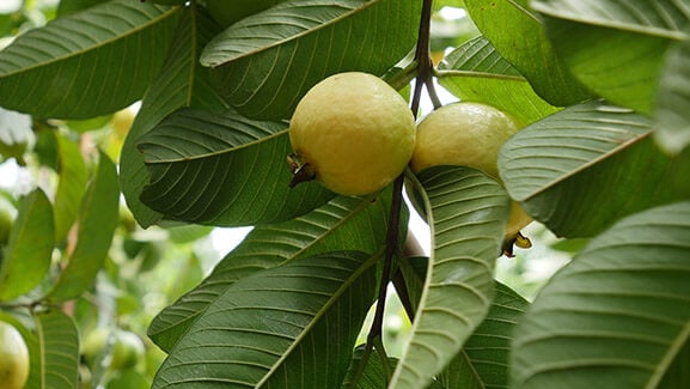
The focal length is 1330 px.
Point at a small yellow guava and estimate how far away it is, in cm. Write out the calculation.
Location: (468, 145)
Edges: (433, 110), (531, 220)
Size in the image = sqrt((531 - 433)^2 + (220 - 110)^2) = 147 px
Real size: about 6.6 cm
Distance = focal length * real size / size in the image = 1330 * 6.6 / 147 = 59.7 cm
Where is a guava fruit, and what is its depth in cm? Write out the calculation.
Location: (350, 134)
Edges: (291, 156), (411, 115)
Size in the image = sqrt((411 - 291)^2 + (156 - 115)^2) = 127 px
Real size: about 5.5 cm
Distance = focal length * real size / size in the image = 1330 * 5.5 / 127 = 57.6 cm
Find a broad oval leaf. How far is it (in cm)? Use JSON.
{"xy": [249, 384], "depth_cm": 57.3}
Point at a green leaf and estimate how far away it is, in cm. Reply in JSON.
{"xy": [447, 286], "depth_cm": 51.0}
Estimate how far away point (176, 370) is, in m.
0.574
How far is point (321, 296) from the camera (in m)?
0.596
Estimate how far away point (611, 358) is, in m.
0.456
